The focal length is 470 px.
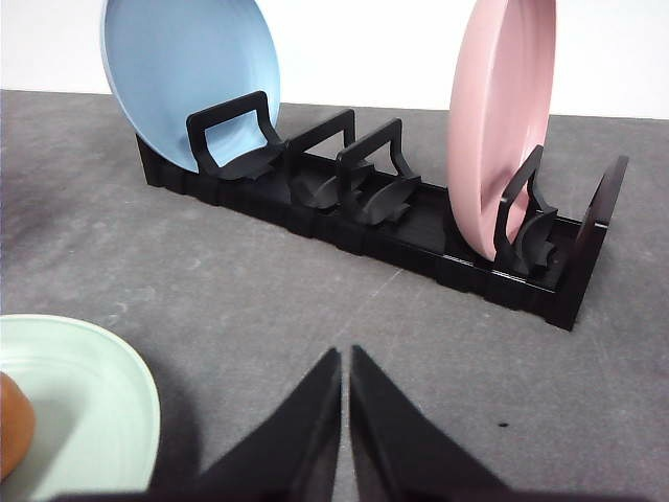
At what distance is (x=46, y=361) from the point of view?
265 mm

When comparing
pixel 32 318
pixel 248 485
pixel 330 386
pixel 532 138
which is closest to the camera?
pixel 248 485

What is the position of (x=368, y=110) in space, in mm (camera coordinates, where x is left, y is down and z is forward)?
(-36, -203, 689)

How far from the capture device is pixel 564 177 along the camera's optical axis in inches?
19.77

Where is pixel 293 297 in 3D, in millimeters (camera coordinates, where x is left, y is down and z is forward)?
(35, 33, 330)

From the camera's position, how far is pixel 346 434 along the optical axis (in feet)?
0.776

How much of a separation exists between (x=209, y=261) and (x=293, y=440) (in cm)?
30.0

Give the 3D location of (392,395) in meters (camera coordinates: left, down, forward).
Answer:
(-0.010, 0.030, 0.096)

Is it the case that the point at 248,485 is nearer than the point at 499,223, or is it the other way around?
the point at 248,485

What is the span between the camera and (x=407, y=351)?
28.9cm

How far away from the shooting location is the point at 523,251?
0.340 meters

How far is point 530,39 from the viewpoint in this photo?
0.361 metres

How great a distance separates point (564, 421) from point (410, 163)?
1.115 ft

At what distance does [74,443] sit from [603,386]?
11.00 inches

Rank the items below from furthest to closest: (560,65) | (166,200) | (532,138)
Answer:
1. (560,65)
2. (166,200)
3. (532,138)

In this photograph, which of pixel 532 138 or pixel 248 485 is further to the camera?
pixel 532 138

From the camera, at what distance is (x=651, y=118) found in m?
0.668

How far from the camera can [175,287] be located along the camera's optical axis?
337 millimetres

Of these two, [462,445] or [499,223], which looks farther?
[499,223]

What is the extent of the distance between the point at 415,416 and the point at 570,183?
46.9cm

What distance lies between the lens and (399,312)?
0.319 m

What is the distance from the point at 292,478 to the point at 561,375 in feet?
0.817

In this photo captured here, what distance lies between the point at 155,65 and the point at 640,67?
604 millimetres
